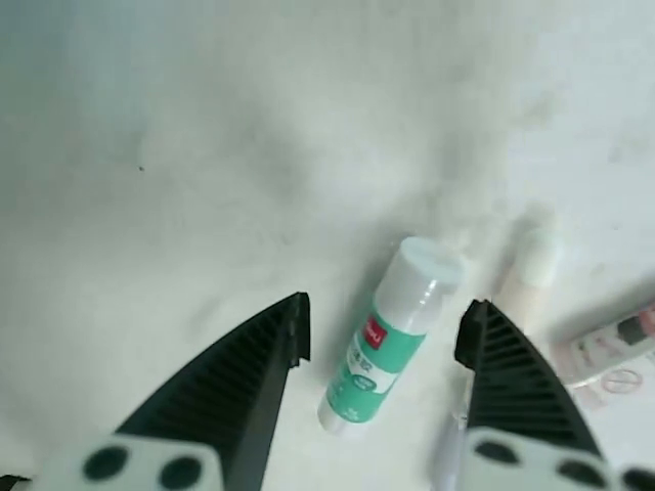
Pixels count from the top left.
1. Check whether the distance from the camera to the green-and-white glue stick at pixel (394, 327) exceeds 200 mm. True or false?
False.
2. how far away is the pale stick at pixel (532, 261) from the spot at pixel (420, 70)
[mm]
72
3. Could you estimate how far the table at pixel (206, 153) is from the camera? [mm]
143
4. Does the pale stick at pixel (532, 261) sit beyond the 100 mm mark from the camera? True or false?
True.
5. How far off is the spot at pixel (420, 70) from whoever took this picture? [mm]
121
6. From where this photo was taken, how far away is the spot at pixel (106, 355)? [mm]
202
